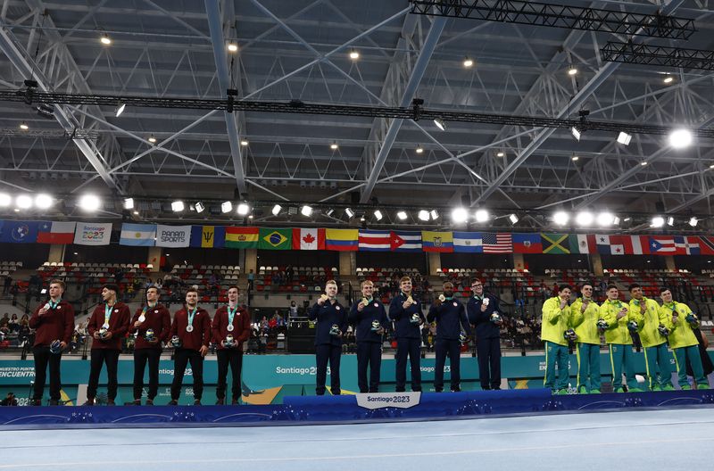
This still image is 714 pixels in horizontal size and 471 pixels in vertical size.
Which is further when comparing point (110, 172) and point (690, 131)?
point (110, 172)

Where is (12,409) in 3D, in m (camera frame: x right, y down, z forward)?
(-4.16, 2.11, 5.07)

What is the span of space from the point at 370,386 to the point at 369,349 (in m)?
0.53

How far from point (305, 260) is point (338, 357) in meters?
17.1

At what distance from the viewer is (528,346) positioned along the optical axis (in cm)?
1305

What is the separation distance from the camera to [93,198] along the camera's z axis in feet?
53.1

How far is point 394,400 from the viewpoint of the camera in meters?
5.55

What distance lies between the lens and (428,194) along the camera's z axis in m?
23.2

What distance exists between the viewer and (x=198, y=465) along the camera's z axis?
2795 mm

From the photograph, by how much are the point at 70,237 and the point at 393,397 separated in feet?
58.9

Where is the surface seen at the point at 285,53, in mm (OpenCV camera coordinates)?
(-1999, -5054, 11695)

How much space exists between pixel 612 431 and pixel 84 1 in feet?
43.1

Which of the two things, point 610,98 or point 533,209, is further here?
point 533,209

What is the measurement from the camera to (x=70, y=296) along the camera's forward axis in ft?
61.2

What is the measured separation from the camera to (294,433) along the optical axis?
432cm

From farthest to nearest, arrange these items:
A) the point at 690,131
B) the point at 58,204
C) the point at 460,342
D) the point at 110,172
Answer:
the point at 58,204 → the point at 110,172 → the point at 690,131 → the point at 460,342

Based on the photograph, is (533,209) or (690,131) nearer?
(690,131)

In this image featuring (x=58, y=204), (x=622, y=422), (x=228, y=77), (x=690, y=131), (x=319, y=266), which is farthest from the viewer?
(x=319, y=266)

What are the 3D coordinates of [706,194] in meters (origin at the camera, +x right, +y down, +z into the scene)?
(14.82, -1.72, 17.83)

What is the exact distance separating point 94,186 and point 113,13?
1277 centimetres

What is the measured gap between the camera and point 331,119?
15.3 meters

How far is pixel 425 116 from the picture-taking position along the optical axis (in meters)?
11.1

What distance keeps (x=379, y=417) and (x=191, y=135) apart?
43.8 ft
